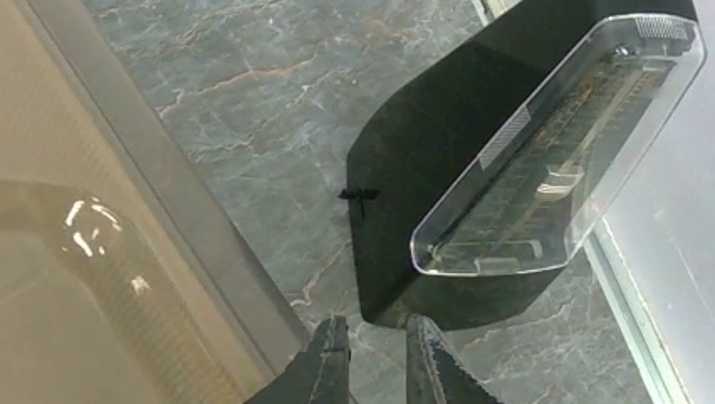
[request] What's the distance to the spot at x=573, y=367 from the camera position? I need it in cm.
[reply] 37.3
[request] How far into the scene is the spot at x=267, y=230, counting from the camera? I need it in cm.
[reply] 35.9
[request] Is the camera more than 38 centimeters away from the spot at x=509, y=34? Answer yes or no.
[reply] no
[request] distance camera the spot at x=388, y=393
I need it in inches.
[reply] 13.5
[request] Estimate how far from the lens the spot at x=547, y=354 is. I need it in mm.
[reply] 372
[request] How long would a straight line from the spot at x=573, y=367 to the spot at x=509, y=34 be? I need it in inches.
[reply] 7.9
